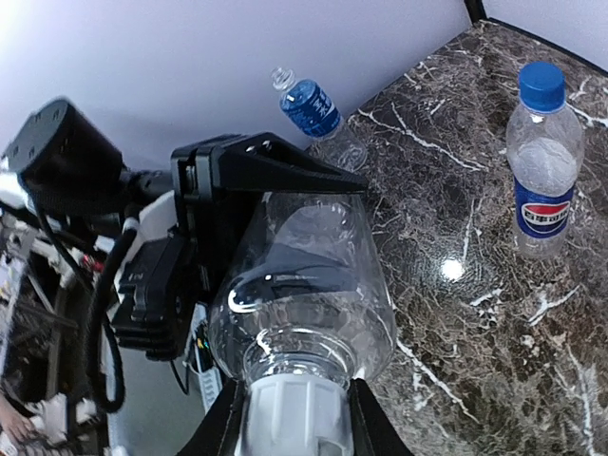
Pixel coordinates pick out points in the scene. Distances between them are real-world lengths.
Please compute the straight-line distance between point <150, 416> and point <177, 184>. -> approx 59.0 cm
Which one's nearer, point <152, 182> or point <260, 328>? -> Point <260, 328>.
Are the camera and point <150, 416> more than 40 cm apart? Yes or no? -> Yes
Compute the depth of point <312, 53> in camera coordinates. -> 53.4 cm or so.
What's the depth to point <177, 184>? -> Depth: 16.7 cm.
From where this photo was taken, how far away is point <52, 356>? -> Approximately 246.5 cm.
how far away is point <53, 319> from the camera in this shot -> Close to 265.9 cm.
